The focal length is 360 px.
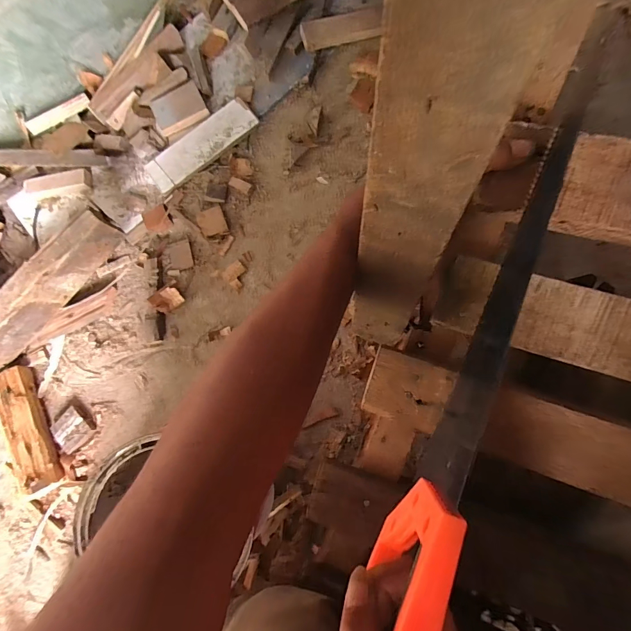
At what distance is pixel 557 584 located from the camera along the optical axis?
0.31 m

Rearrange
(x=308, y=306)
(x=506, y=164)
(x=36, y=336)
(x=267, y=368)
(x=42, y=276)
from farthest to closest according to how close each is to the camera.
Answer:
(x=36, y=336) > (x=42, y=276) > (x=506, y=164) > (x=308, y=306) > (x=267, y=368)

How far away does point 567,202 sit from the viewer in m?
0.25

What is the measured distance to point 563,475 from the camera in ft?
0.92

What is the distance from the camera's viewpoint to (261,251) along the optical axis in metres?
0.53

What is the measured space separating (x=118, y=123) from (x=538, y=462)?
70.3 cm

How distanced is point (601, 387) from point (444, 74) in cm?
43.1

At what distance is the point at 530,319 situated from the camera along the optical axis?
293 mm

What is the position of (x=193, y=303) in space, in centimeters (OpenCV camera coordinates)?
(-17.9, -1.7, 53.1)

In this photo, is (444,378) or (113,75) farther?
(113,75)

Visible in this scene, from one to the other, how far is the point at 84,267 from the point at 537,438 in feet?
1.87

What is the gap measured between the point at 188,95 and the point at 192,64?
0.05 metres

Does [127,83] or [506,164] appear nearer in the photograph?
[506,164]

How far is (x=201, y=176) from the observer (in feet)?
1.79

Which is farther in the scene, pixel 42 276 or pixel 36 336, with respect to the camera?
pixel 36 336

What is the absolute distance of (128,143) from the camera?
571 millimetres

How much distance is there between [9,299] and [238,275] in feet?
0.96

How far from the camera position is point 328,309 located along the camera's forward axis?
242mm

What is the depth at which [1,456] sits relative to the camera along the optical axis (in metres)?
0.52

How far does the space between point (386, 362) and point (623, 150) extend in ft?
0.72

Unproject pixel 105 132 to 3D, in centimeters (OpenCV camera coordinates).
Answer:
(-33.5, -29.2, 57.7)

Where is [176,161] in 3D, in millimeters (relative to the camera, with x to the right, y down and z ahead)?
(-208, -231, 544)

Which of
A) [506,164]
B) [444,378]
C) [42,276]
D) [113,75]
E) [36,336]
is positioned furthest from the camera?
[113,75]
